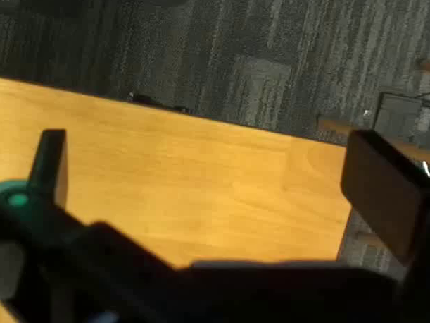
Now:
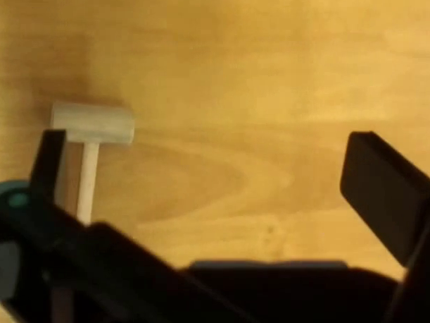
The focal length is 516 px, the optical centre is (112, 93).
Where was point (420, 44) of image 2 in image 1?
[259, 196]
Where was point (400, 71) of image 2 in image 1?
[237, 213]
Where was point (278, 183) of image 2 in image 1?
hidden
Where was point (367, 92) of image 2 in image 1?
[207, 224]
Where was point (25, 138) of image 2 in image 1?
out of view
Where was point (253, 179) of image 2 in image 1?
hidden
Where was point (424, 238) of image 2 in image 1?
on the gripper
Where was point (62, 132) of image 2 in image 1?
on the gripper
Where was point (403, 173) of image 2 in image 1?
on the gripper
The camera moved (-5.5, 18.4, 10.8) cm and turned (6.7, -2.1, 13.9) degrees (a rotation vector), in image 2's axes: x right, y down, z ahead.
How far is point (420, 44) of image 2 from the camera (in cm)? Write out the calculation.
Match in image 1: (259, 196)
Lens distortion: small
Without the rotation = (259, 196) rotated by (-6.7, 2.1, -13.9) degrees = (313, 219)
Disparity in y = 219 - 44 = 175 px
Pixels from centre = 219 - 93 = 126 px
Depth = (focal length × move down - pixels from centre × move ahead) / disparity = (516 × 18.4 - 126 × 10.8) / 175 = (9494.4 - 1360.8) / 175 = 8133.6 / 175 = 46.5 cm
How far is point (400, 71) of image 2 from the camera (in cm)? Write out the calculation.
Match in image 1: (237, 213)
Lens distortion: small
Without the rotation = (237, 213) rotated by (-6.7, 2.1, -13.9) degrees = (295, 242)
Disparity in y = 242 - 71 = 171 px
Pixels from centre = 242 - 93 = 149 px
Depth = (focal length × move down - pixels from centre × move ahead) / disparity = (516 × 18.4 - 149 × 10.8) / 171 = (9494.4 - 1609.2) / 171 = 7885.2 / 171 = 46.1 cm
